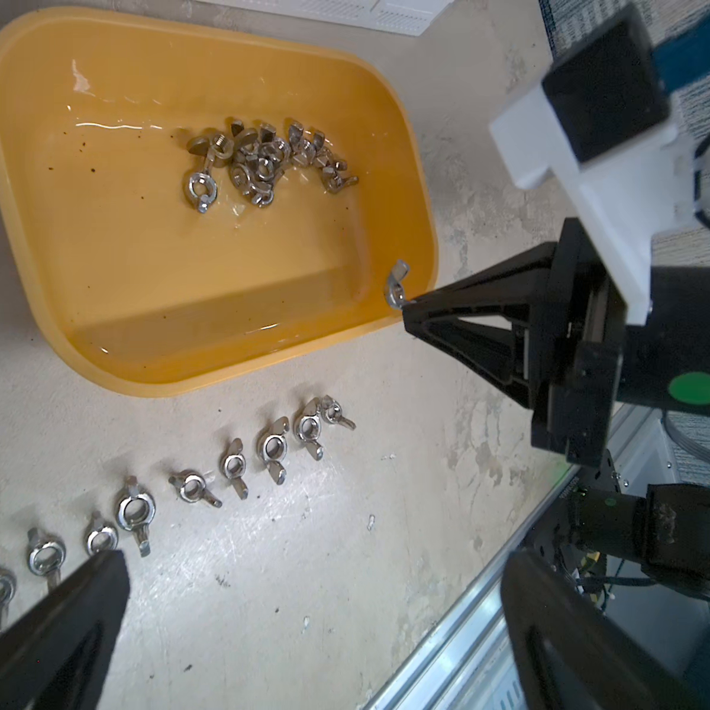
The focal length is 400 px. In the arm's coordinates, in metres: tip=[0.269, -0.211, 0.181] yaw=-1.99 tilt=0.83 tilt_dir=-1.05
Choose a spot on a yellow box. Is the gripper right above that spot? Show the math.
Yellow box: pixel (174, 299)
Going straight down, the gripper lands at: (170, 482)
Error right in the image ≈ -0.003 m
Error up in the image ≈ 0.100 m
Image right, in the arm's axes = (cos(yaw), sin(yaw)) = (cos(-1.99), sin(-1.99)) = (-0.407, -0.913)
Image up, in the arm's axes = (-sin(yaw), cos(yaw)) = (0.913, -0.407)
Move = error right · image right + error up · image up = -0.003 · (-0.407, -0.913) + 0.100 · (0.913, -0.407) = (0.093, -0.038) m
New position = tip + move = (0.269, -0.211) + (0.093, -0.038) = (0.362, -0.249) m
Length of the move = √(0.093² + (-0.038)²) = 0.100 m
Lined up (within 0.02 m)? 0.100 ≥ 0.02, so no
